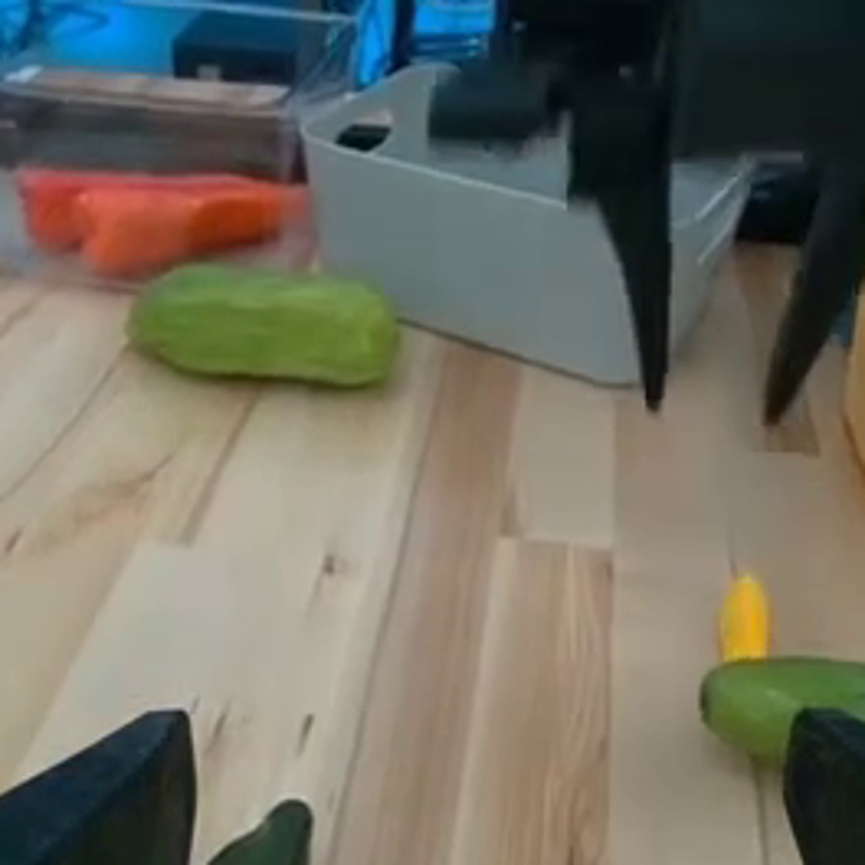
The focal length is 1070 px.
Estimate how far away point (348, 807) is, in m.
0.309
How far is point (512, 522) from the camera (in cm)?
41.0
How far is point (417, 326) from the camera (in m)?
0.515
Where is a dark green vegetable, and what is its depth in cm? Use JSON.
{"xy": [240, 322], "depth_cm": 45.6}
